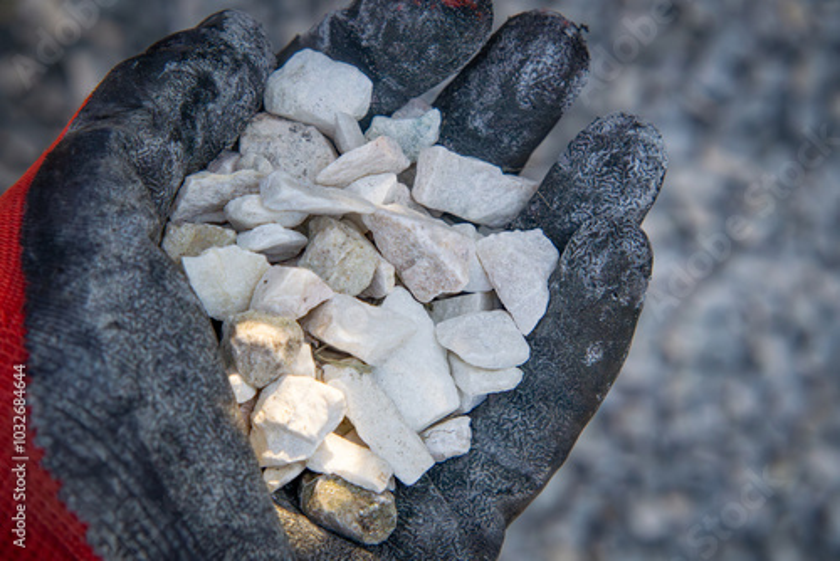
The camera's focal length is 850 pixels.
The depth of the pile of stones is 20 cm.
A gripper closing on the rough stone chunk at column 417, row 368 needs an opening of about 2 cm.
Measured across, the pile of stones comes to 8 cm.
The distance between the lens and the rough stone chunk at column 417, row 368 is 20 cm.
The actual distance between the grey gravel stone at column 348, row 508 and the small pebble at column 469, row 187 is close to 9 cm.
